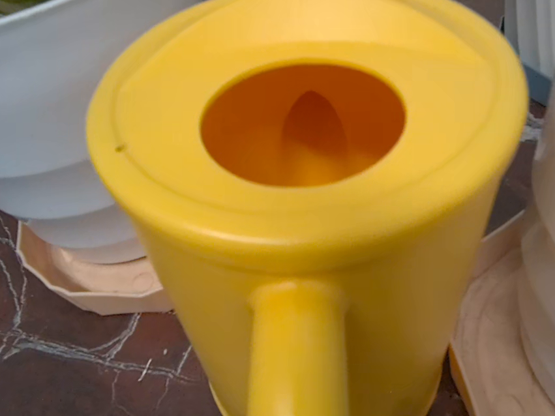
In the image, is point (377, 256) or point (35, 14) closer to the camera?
point (377, 256)

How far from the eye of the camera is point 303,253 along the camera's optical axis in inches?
2.66

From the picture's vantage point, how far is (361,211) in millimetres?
69

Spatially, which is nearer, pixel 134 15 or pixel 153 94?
pixel 153 94

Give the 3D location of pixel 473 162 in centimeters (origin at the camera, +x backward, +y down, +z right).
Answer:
(-7.3, -0.7, 3.3)

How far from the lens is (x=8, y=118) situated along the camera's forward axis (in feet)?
0.498

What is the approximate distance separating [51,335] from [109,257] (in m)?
0.040

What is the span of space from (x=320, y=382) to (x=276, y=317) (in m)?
0.012

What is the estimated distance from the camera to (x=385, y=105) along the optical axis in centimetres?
9.7

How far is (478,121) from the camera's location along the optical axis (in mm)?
79

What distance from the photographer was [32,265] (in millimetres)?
214

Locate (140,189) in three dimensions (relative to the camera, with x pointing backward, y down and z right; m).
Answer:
(-0.078, -0.003, -0.024)

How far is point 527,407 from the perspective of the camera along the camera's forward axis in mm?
146

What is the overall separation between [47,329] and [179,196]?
0.165 metres

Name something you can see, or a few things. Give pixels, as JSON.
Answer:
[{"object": "can", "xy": [306, 184]}]

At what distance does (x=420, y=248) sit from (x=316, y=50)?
5.4 cm

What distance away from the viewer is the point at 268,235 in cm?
6.8

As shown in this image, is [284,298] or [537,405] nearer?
[284,298]
